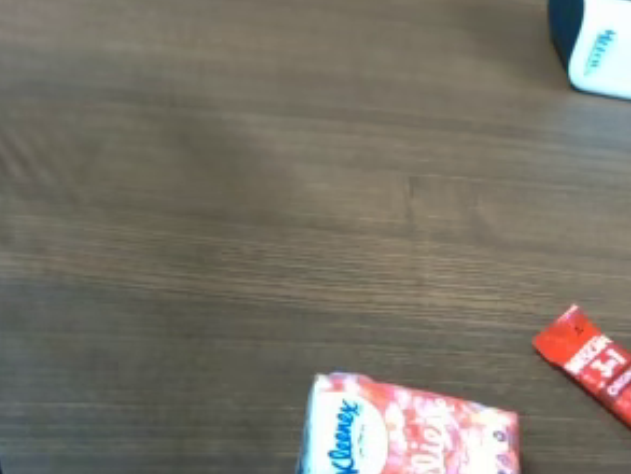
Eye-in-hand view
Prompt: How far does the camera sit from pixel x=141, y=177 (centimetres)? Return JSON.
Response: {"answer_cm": 34.9}

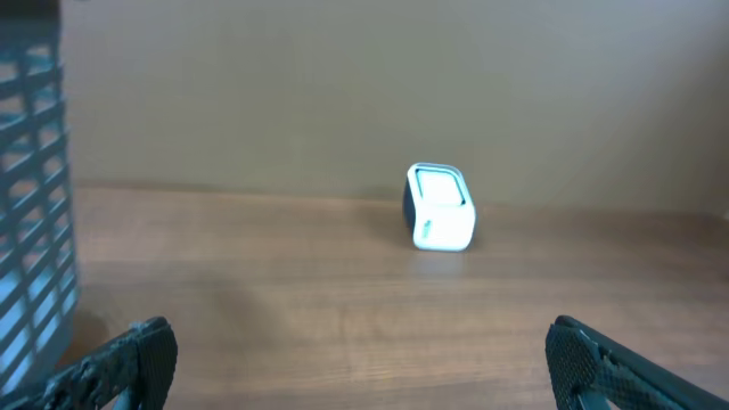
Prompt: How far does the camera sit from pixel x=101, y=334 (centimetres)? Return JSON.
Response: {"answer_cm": 32.5}

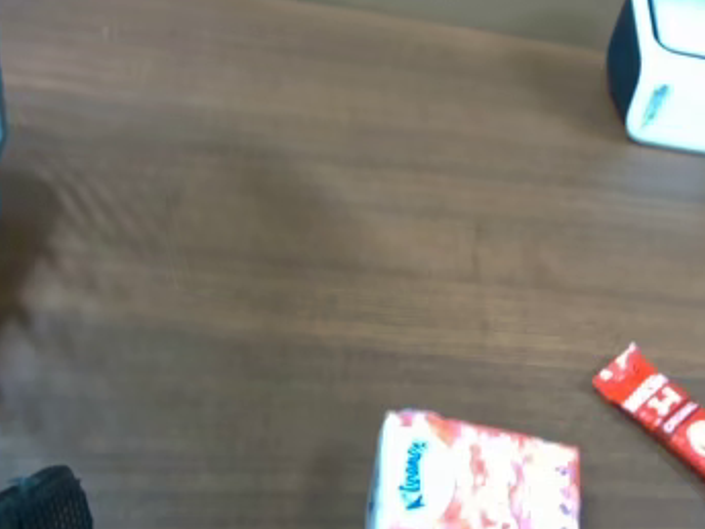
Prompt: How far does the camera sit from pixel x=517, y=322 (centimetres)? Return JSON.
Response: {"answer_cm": 32.6}

